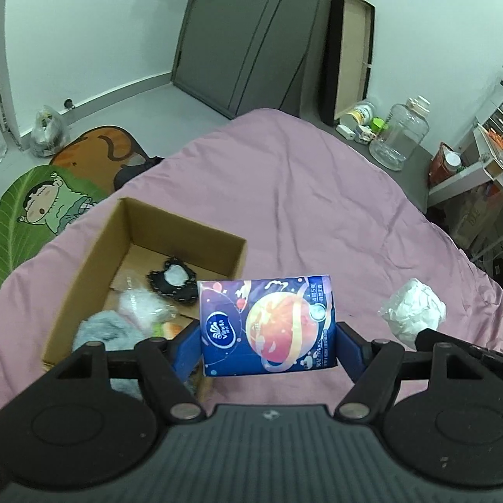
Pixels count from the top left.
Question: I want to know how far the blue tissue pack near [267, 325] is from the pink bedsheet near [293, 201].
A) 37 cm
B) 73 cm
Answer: A

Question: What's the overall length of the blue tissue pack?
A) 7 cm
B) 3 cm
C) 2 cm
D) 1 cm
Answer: A

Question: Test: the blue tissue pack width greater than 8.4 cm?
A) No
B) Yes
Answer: A

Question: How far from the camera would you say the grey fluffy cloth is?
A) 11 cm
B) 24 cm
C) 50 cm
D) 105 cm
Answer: B

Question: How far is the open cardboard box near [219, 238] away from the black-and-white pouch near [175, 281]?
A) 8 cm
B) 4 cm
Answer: A

